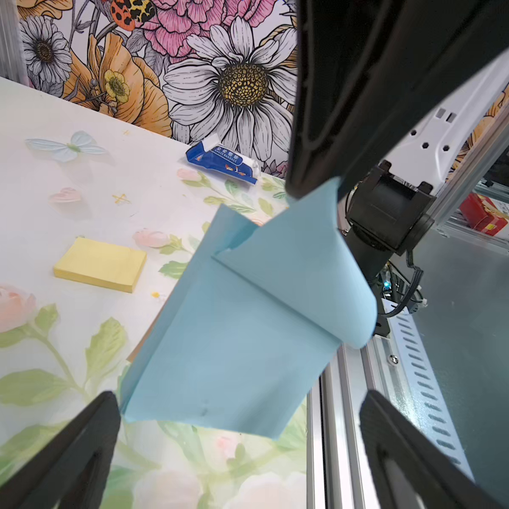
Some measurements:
how far left-right is the yellow square seen at (x=100, y=264) relative to the hand
Roughly is fine. Spell it out.
fifteen centimetres left
Robot, how far forward along the approach axis is the yellow square seen at (x=100, y=264) from your fingertips? Roughly is fine. Spell it out.
twenty centimetres
